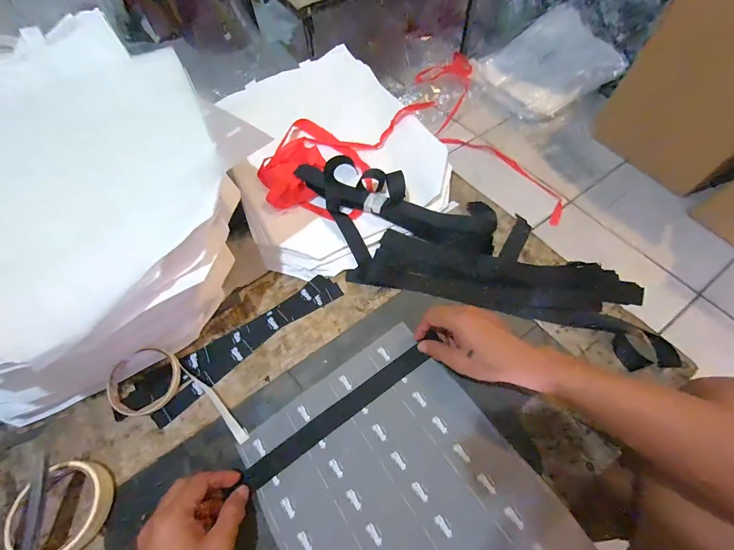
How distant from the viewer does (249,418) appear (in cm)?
39.8

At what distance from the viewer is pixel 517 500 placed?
332 mm

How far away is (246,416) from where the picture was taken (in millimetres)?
398

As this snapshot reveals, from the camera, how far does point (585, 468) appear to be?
346 mm

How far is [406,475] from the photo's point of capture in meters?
0.356

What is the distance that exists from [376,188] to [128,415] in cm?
47.3

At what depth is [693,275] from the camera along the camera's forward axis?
35.26 inches

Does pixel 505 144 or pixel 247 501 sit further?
pixel 505 144

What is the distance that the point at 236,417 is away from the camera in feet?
1.304

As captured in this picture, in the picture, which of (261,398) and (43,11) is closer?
(261,398)

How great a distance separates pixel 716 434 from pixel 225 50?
72.45 inches

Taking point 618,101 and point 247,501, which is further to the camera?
point 618,101

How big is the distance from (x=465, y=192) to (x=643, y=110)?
1056 millimetres

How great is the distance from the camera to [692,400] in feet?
0.984

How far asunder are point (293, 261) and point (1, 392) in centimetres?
37.4

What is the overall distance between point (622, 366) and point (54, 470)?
26.21 inches

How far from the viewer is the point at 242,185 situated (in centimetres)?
54.3

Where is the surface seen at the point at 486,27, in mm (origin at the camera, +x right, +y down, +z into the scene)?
(579, -1198, 1546)

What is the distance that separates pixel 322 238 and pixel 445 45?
1311mm

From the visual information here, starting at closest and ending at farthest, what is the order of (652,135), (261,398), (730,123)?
(261,398) → (730,123) → (652,135)

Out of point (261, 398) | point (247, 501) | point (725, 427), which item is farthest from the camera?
point (261, 398)

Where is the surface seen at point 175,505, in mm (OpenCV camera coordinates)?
(-178, 214, 297)

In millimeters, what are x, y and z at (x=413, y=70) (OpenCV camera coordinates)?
(195, -859, 1345)
